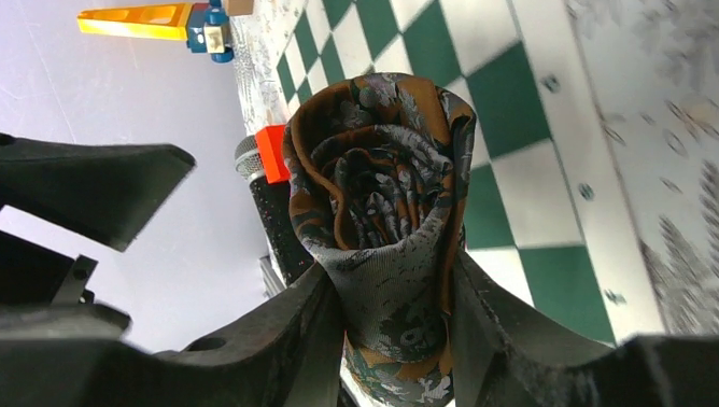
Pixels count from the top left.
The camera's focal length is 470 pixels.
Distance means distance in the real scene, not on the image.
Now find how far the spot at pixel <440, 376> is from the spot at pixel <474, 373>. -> 5.3 cm
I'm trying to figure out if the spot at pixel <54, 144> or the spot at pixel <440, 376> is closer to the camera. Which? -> the spot at pixel <440, 376>
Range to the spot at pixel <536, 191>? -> 16.9 cm
